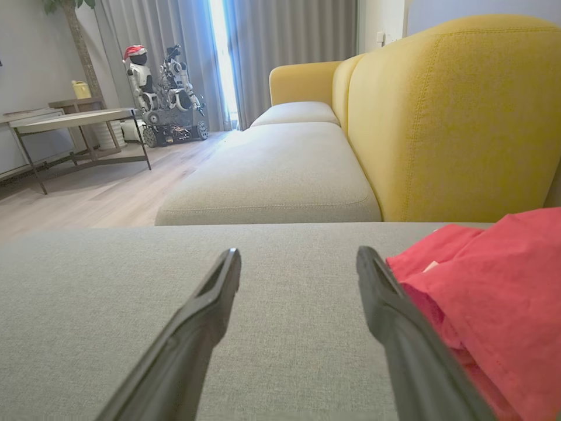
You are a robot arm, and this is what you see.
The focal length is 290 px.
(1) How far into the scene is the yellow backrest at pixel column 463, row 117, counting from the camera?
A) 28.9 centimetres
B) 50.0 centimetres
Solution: B
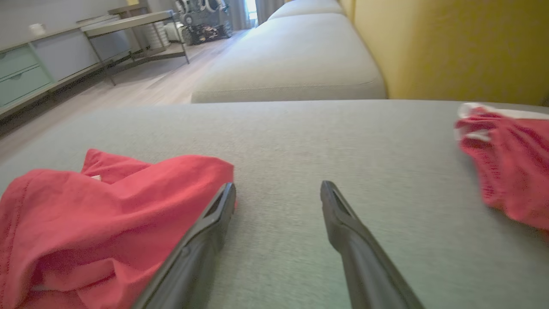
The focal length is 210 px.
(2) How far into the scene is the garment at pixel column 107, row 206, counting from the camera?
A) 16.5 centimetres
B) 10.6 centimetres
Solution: A
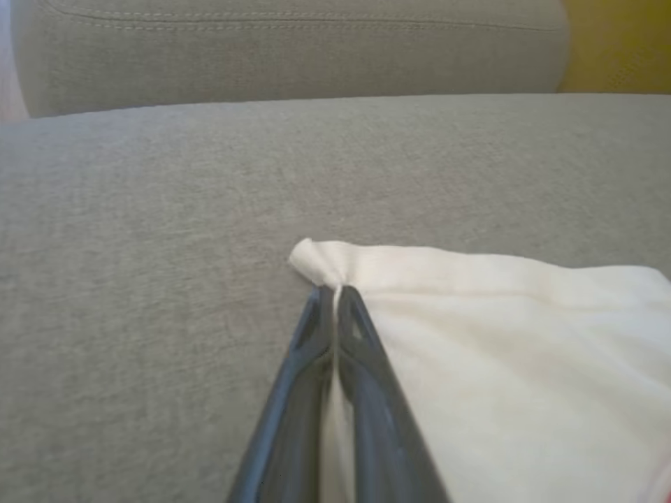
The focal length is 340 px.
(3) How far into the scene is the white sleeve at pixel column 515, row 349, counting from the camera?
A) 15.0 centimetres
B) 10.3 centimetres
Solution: B
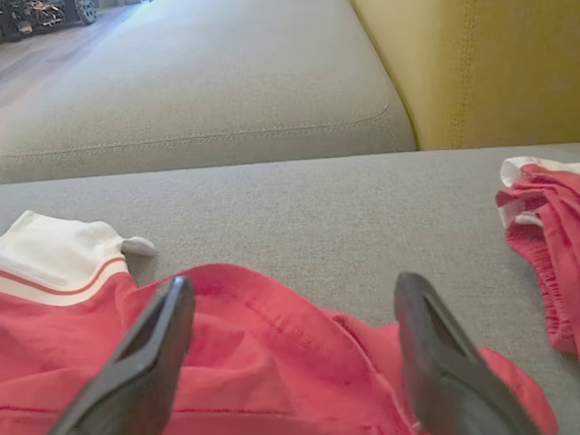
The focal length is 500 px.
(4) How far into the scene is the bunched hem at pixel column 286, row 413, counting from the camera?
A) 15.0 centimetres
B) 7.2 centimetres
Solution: A
